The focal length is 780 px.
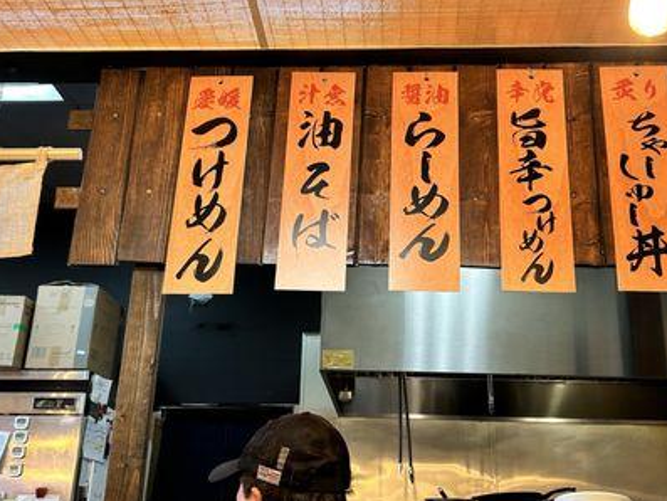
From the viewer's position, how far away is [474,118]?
364 centimetres

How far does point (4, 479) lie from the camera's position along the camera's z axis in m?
5.83

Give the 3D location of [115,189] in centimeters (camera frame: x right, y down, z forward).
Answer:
(-101, -28, 365)

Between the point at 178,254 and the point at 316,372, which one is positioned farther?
the point at 316,372

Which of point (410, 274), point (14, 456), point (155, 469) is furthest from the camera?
point (155, 469)

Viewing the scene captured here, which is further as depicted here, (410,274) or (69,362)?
(69,362)

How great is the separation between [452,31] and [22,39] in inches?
77.8

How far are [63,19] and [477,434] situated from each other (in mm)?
4418

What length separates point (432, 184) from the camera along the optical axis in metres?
3.45

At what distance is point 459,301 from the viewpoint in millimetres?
5305

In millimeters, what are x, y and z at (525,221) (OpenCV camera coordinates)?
(829, -127, 3362)

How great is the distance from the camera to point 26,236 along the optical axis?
377 centimetres

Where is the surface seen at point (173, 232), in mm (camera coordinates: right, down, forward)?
(-704, -78, 3474)

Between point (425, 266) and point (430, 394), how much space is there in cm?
266

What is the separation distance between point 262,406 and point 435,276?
180 inches

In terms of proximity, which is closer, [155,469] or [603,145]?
[603,145]

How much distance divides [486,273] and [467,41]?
7.32 ft

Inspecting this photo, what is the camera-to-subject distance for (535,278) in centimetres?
325

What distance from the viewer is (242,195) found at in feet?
11.7

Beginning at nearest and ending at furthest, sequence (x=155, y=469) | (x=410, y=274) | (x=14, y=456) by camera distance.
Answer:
(x=410, y=274) < (x=14, y=456) < (x=155, y=469)

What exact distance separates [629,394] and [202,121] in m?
3.70

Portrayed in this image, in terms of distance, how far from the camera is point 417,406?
6008mm

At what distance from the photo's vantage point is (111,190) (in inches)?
144
